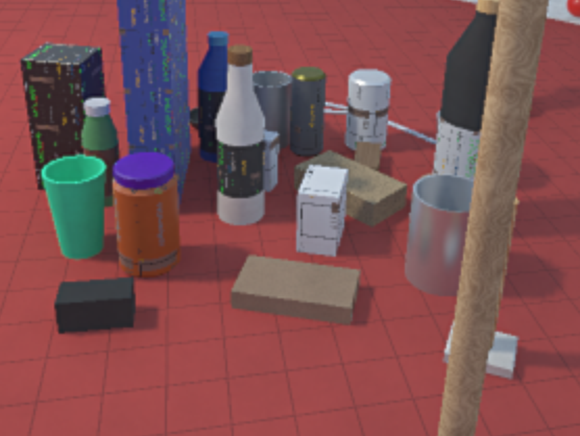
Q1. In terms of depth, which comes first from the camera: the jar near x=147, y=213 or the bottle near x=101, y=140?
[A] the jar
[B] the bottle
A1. A

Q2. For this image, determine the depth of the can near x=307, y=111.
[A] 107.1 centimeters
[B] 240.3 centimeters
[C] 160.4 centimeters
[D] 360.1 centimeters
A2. A

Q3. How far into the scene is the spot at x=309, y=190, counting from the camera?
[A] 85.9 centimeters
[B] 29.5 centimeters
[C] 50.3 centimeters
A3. A

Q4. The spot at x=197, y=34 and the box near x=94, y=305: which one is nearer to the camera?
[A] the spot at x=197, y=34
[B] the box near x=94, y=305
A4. B

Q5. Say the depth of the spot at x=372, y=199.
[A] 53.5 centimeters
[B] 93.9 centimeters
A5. B

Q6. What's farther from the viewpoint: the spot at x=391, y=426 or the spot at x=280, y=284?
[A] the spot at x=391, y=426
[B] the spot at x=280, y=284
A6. B

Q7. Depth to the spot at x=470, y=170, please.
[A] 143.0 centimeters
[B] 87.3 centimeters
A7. B

